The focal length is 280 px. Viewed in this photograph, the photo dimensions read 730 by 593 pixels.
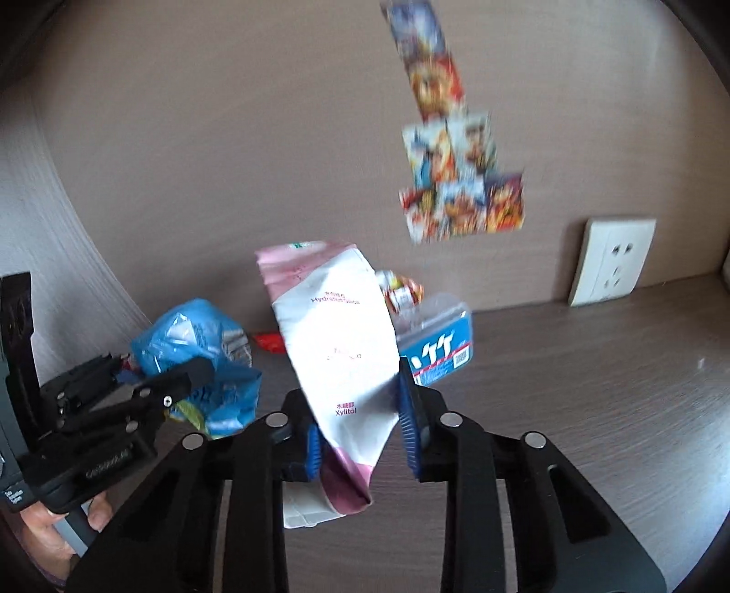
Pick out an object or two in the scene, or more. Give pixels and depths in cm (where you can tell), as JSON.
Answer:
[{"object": "flattened pink-and-white toothpaste tube", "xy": [338, 347]}, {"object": "wooden shelf", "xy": [593, 411], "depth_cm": 13.7}, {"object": "blue label", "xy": [434, 342], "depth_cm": 17.2}, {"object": "white wall socket", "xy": [612, 260]}]

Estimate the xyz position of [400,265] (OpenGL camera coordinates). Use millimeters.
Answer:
(28, 27, -214)

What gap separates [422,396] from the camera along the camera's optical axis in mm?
91

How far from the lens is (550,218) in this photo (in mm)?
166

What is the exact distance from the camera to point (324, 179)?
0.172m

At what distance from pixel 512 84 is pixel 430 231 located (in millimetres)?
119

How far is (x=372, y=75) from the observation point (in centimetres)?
12.1

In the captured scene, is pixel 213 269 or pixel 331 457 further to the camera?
pixel 213 269

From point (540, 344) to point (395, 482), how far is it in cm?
15.3

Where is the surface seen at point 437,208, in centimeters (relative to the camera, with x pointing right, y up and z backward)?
(4.9, 6.2, -17.8)

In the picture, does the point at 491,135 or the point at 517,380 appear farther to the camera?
the point at 517,380

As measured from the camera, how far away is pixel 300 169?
0.549 feet

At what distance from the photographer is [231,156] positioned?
0.530 feet

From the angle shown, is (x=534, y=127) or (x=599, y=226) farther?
(x=599, y=226)

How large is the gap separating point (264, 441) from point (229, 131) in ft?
0.606

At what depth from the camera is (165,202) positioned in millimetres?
188

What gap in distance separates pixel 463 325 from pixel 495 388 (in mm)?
57

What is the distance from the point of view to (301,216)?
19.3cm
